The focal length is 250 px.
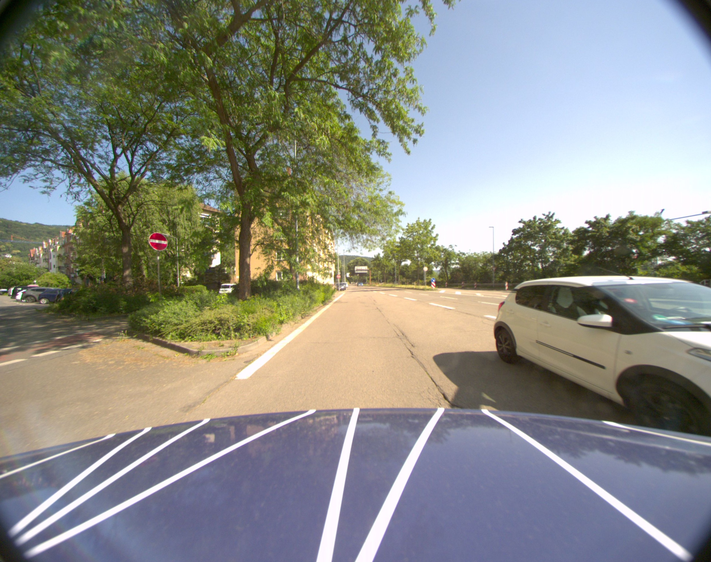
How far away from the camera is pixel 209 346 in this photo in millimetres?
5938

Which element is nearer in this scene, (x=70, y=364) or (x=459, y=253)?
(x=70, y=364)

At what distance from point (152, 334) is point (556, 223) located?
4237 centimetres

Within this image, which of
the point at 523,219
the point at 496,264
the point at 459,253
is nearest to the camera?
the point at 523,219

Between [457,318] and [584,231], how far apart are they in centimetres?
2545

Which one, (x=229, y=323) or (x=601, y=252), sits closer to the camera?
(x=229, y=323)

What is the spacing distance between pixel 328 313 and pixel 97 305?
9720 millimetres

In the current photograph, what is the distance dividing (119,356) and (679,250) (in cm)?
3696

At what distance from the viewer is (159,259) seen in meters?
18.6

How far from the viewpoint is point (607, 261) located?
24.8 metres

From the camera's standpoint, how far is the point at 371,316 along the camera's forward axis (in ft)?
38.4

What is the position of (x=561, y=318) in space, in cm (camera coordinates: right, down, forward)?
(289, 48, 353)

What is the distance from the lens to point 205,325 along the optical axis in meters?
5.98

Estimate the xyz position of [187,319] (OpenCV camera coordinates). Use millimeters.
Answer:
(-4532, 949, 6664)

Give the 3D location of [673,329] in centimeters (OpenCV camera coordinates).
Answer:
(392, 57, 310)

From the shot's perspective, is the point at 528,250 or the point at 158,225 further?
the point at 528,250

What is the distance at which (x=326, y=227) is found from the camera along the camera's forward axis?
1045cm

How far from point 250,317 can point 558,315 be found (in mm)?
6598

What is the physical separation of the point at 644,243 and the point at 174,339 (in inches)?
1367

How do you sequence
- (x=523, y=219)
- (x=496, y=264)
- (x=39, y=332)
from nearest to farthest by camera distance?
1. (x=39, y=332)
2. (x=523, y=219)
3. (x=496, y=264)

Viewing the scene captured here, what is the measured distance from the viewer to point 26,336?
327 inches

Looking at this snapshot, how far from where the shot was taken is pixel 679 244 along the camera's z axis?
1935 cm

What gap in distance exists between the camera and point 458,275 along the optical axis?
193ft
